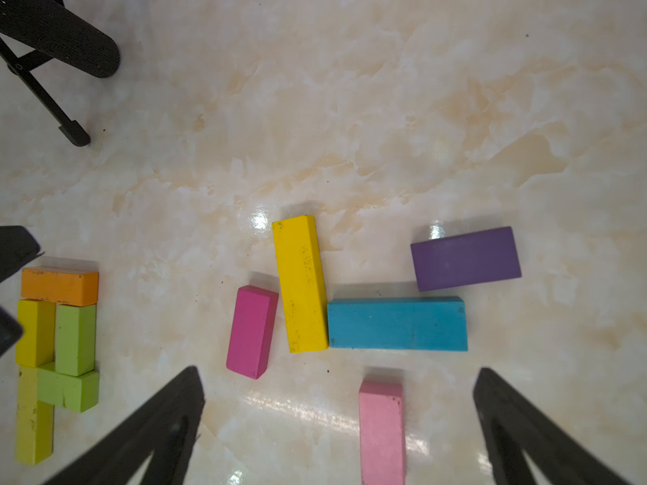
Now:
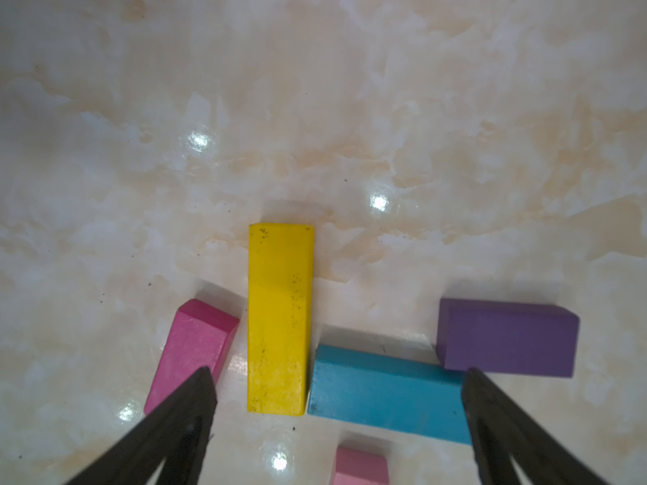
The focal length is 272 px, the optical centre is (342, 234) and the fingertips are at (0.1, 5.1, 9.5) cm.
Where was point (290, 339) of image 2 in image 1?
[308, 292]
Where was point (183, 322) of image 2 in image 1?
[242, 302]
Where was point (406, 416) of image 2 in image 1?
[401, 335]
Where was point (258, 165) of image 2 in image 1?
[274, 188]
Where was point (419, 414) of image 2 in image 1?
[410, 332]
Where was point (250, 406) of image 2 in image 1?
[291, 348]
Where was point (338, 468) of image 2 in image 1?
[361, 390]
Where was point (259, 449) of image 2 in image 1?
[307, 394]
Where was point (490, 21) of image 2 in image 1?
[394, 57]
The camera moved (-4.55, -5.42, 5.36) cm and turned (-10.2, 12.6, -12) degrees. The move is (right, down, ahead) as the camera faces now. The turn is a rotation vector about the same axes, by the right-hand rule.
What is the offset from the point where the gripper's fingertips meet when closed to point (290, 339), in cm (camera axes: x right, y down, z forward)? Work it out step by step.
Match in image 1: (308, 292)
Lens distortion: small
Without the rotation = (308, 292) rotated by (10.2, -12.6, 12) degrees = (239, 230)
Shift in y = 230 - 339 = -109 px
Pixels from centre = 230 - 234 = -4 px
Depth = (focal length × move down - pixels from centre × move ahead) / shift = (272 × (-5.42) - (-4) × 5.36) / (-109) = (-1474.24 - (-21.44)) / (-109) = -1452.8 / (-109) = 13.3 cm
Right of the camera ≈ -2.5 cm
Down from the camera ≈ 4.8 cm
From the fingertips = (right, down, depth) - fingertips = (-2.5, 4.8, 13.3) - (0.1, 5.1, 9.5) = (-2.6, -0.3, 3.8) cm
Is that point where the fingertips would close? no
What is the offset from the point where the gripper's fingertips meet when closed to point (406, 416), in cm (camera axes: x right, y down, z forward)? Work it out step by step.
Match in image 1: (401, 335)
Lens distortion: small
Without the rotation = (401, 335) rotated by (10.2, -12.6, 12) degrees = (323, 285)
Shift in y = 285 - 416 = -131 px
Pixels from centre = 285 - 234 = 51 px
Depth = (focal length × move down - pixels from centre × move ahead) / shift = (272 × (-5.42) - 51 × 5.36) / (-131) = (-1474.24 - 273.36) / (-131) = -1747.6 / (-131) = 13.3 cm
Right of the camera ≈ 3.1 cm
Down from the camera ≈ 8.3 cm
From the fingertips = (right, down, depth) - fingertips = (3.1, 8.3, 13.3) - (0.1, 5.1, 9.5) = (3.0, 3.2, 3.8) cm
Is that point where the fingertips would close? no
